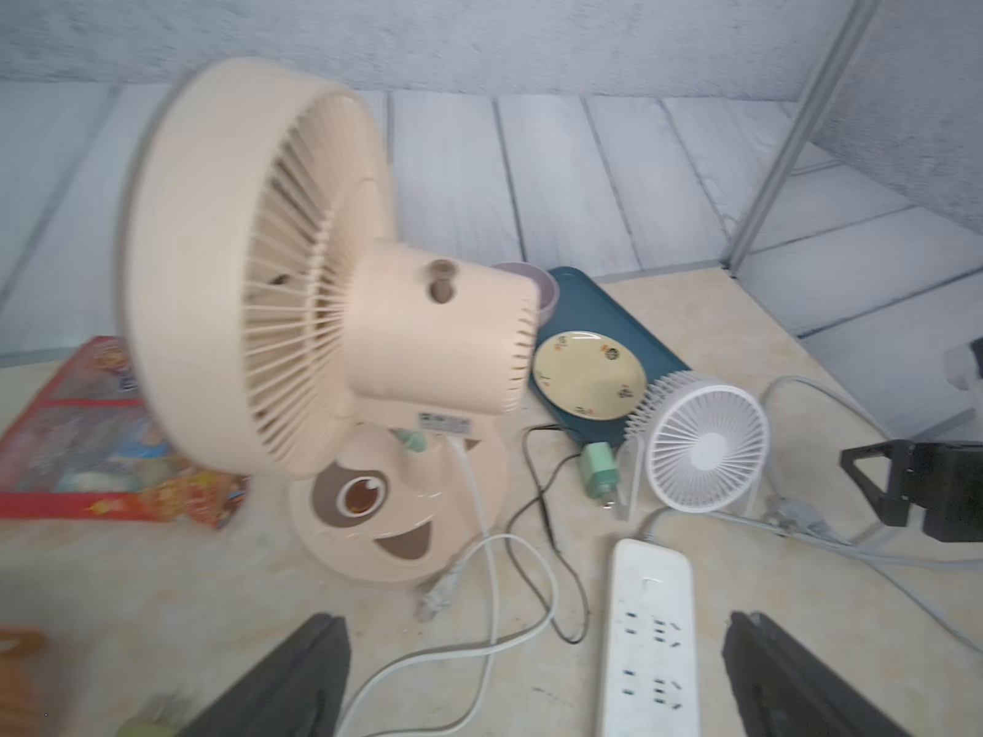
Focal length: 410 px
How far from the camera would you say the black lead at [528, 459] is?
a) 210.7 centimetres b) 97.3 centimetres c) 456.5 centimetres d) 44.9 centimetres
d
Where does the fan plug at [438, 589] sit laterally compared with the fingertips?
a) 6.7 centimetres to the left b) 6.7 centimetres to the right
a
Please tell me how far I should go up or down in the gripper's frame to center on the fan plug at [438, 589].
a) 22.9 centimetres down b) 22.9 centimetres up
a
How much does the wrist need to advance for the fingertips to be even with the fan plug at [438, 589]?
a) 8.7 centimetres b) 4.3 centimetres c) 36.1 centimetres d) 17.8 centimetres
d
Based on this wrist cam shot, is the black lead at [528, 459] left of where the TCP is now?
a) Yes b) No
b
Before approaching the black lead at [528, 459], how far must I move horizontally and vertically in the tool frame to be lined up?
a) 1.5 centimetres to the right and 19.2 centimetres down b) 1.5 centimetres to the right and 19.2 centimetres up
a
